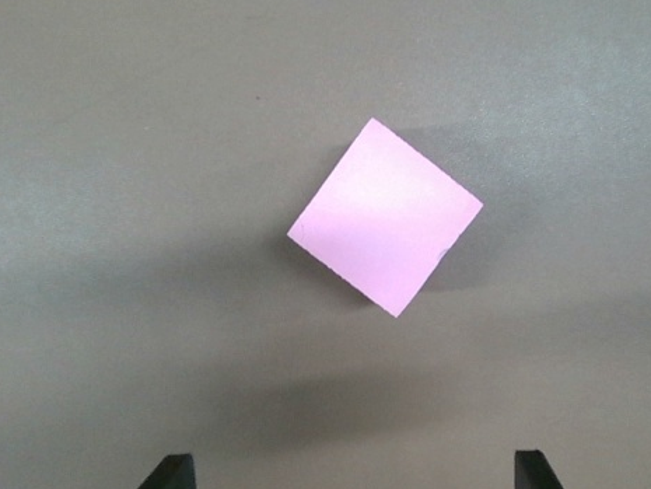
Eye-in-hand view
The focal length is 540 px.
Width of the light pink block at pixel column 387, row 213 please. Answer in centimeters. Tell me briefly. 5.9 cm wide.
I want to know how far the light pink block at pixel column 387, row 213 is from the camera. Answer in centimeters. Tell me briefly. Around 23.0 cm.
